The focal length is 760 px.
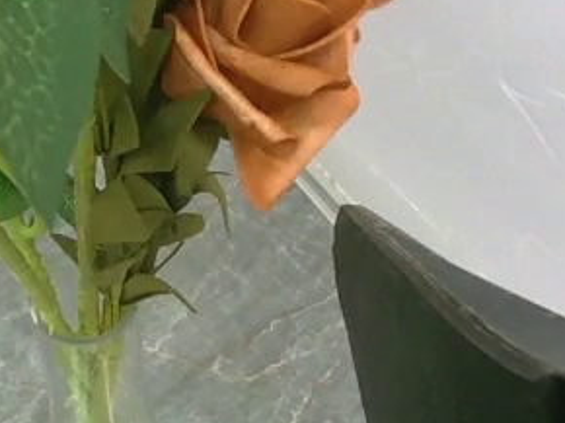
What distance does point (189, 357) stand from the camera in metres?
0.458

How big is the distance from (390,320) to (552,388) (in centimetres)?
4.7

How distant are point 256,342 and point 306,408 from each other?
4.8 cm

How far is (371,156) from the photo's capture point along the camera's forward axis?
54.4 cm

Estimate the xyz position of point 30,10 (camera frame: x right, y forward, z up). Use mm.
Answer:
(-37, 107, 30)

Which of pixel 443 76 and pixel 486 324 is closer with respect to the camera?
pixel 486 324

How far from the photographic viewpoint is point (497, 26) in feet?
1.342

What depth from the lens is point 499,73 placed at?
0.422 metres

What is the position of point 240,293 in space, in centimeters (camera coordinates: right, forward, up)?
(-2.7, 48.9, -5.0)

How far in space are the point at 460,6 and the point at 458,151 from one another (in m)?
0.091

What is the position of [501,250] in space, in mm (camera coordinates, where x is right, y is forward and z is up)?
(127, 478, -21)

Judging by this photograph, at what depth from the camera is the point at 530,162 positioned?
0.432 meters

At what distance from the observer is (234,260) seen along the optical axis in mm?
504

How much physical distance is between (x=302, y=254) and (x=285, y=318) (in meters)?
0.050

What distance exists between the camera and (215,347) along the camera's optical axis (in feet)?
1.524

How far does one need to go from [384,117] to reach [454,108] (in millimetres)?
66

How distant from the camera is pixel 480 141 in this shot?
1.497 feet

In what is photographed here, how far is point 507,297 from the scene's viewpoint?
0.104 meters

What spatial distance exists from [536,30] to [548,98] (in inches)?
1.42
